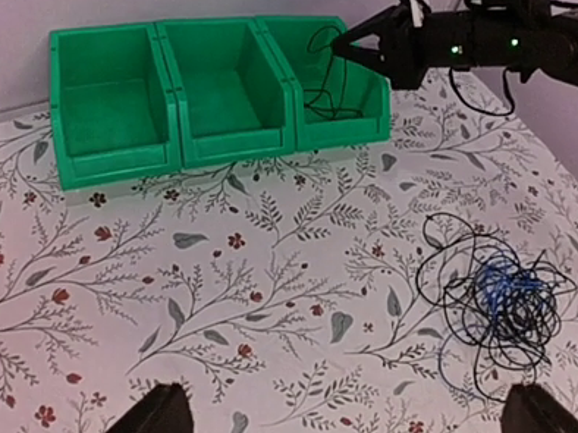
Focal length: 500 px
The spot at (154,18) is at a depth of 53.8 cm.
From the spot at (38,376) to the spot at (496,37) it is 48.3 cm.
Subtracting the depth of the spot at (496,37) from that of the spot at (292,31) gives 20.4 cm.
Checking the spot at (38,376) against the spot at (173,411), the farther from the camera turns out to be the spot at (38,376).
